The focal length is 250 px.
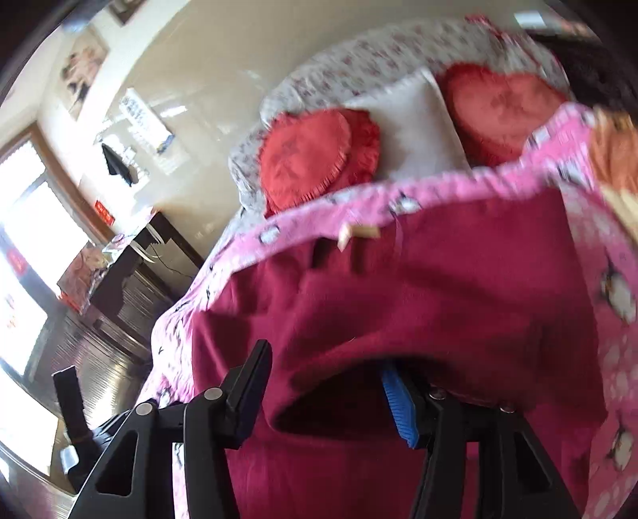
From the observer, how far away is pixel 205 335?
0.247 m

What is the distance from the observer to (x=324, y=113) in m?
0.499

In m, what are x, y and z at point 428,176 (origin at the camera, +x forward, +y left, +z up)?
(0.489, -0.247, 0.243)

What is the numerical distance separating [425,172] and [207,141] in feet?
3.771

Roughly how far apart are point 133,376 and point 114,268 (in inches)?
46.14

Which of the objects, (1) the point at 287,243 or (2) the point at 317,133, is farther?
(2) the point at 317,133

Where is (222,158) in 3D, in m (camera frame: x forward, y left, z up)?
(1.141, 0.538, 0.675)

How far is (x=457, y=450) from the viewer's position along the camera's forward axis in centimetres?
4.7

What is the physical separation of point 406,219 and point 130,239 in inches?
65.82

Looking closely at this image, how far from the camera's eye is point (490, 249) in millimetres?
141

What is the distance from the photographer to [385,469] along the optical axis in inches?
4.92

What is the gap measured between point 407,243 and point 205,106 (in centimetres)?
129.8

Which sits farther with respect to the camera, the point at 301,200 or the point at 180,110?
the point at 180,110

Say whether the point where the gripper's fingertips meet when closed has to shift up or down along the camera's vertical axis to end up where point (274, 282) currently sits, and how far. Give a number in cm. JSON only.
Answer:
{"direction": "up", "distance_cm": 3.6}

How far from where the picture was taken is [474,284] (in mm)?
137

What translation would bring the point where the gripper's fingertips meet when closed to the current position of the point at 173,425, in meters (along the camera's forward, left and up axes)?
(-0.069, 0.050, -0.011)

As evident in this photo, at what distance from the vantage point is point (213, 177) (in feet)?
4.053

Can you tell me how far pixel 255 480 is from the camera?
170mm

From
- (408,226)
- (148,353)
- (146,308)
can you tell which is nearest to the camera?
(408,226)

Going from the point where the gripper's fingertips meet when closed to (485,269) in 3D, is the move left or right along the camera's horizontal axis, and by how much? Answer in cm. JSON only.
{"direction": "right", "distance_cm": 10.9}

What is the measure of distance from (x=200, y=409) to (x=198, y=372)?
0.716ft

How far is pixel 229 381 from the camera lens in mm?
85

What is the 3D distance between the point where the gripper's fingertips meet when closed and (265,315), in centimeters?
12.8

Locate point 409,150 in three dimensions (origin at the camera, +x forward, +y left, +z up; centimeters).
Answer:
(48.4, -20.4, 30.4)

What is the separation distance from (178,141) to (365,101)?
1124 mm

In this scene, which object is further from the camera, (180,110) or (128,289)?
(128,289)

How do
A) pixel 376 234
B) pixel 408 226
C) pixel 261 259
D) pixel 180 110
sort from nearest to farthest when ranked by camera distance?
pixel 408 226 < pixel 376 234 < pixel 261 259 < pixel 180 110
